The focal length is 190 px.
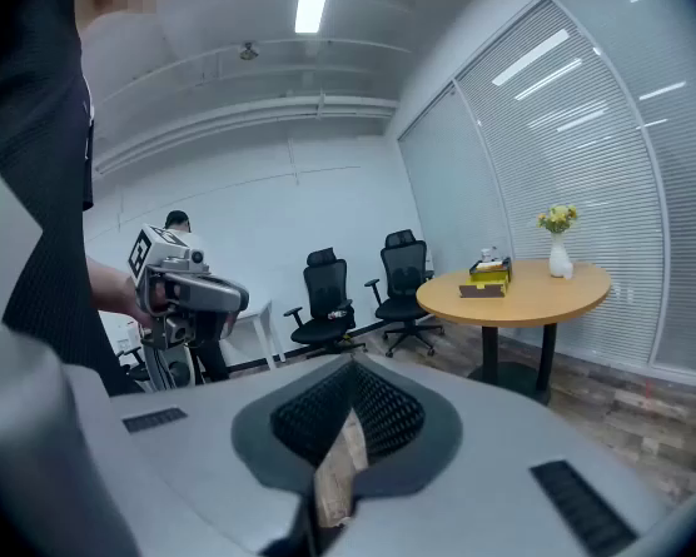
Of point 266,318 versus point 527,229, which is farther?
point 266,318

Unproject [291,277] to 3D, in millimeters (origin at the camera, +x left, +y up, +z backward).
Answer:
(653, 11, -2118)

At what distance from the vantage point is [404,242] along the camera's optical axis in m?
1.974

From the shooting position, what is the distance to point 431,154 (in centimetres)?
166.5

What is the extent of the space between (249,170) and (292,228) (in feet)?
3.022

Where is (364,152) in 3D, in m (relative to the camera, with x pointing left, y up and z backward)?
(-0.217, 1.698, -2.207)

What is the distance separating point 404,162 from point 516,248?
1.714 meters

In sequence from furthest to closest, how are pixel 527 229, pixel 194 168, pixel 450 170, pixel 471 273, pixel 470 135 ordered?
pixel 194 168, pixel 450 170, pixel 470 135, pixel 527 229, pixel 471 273

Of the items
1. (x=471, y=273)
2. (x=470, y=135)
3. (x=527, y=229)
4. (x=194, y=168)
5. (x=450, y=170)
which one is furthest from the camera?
(x=194, y=168)

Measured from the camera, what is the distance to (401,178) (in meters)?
2.247

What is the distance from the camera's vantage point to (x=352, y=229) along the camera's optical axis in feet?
7.289

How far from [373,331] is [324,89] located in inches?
126.95

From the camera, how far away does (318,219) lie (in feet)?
7.023

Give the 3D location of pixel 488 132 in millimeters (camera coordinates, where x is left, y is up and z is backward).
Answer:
(-1092, 1124, -992)

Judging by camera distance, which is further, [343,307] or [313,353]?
[313,353]

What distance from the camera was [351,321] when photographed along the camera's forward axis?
5.664 ft

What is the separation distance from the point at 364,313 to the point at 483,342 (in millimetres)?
1606

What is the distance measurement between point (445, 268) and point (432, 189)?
91.6cm

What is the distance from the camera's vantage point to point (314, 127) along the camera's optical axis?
205.5 centimetres

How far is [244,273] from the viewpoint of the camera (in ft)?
6.585

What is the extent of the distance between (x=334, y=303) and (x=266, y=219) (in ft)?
4.072

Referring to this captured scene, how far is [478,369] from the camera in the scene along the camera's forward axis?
3.812 feet

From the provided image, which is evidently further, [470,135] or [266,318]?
[266,318]
